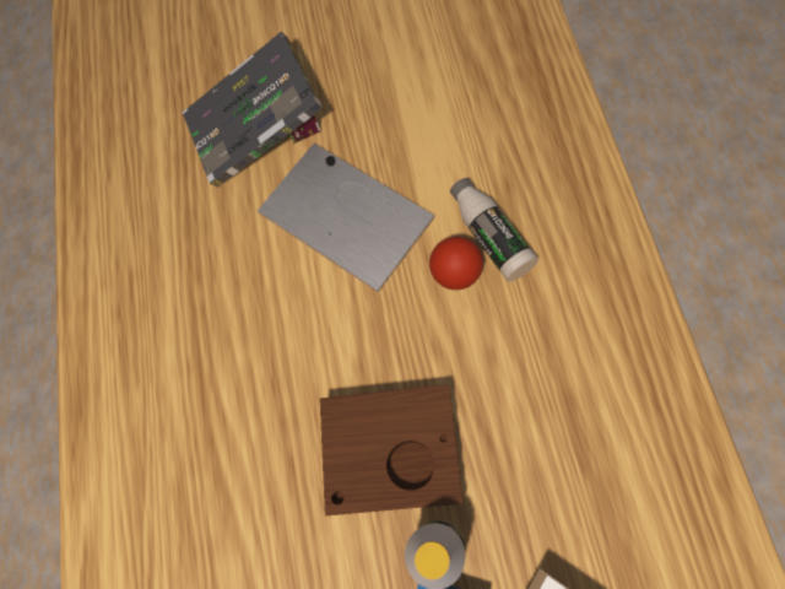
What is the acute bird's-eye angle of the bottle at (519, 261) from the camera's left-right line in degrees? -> 59
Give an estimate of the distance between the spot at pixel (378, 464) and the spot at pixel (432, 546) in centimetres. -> 15
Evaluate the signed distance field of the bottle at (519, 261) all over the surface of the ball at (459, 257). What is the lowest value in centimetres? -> 1
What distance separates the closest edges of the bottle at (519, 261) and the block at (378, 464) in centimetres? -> 15
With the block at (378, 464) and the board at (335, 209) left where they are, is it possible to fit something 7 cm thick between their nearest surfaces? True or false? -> true
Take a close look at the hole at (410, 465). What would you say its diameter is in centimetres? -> 5
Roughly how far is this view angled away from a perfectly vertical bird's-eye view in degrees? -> 20
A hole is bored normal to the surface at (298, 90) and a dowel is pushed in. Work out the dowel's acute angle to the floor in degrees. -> 71
